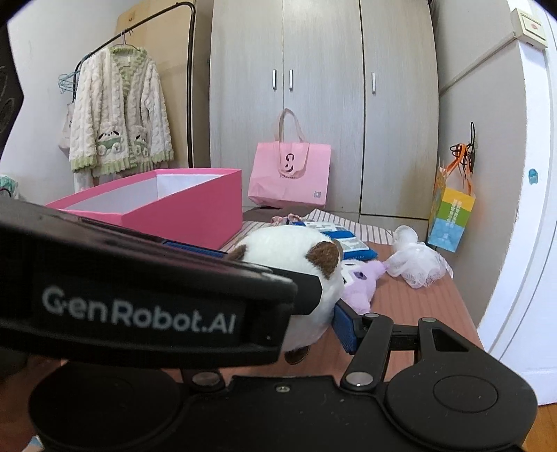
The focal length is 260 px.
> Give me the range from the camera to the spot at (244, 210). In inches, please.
~47.9 in
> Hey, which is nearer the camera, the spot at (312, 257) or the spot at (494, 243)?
the spot at (312, 257)
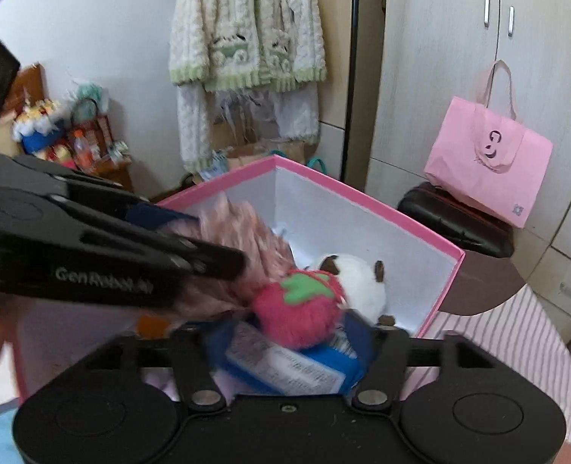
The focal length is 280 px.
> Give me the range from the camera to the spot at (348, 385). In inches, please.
~6.1 in
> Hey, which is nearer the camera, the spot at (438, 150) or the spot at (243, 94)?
the spot at (438, 150)
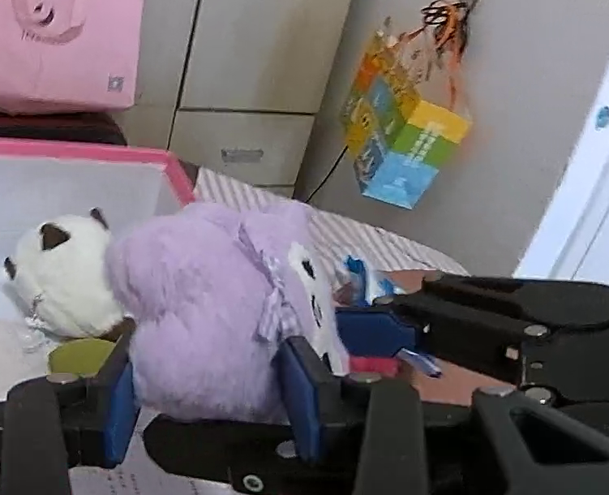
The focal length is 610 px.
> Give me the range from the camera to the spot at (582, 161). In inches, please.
~32.0 in
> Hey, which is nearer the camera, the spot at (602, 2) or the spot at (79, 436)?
the spot at (79, 436)
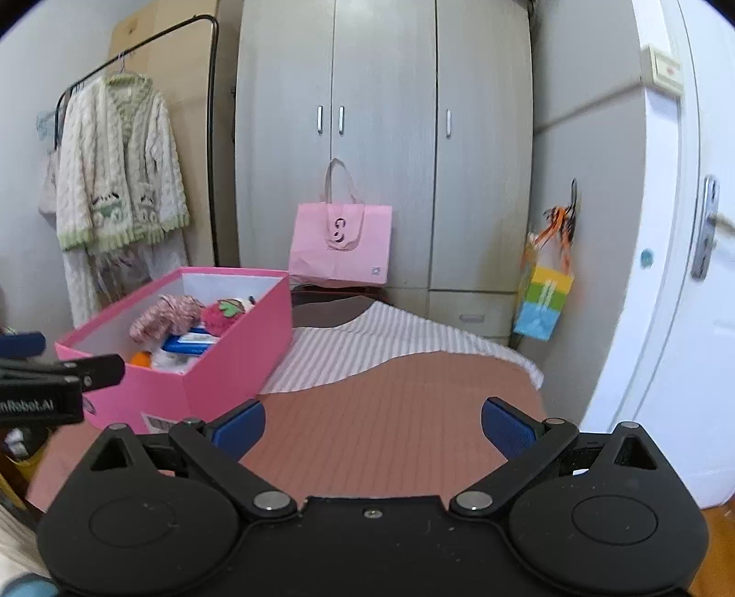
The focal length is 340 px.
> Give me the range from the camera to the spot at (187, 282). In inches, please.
~20.3 in
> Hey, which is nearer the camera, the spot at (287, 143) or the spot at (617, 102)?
the spot at (617, 102)
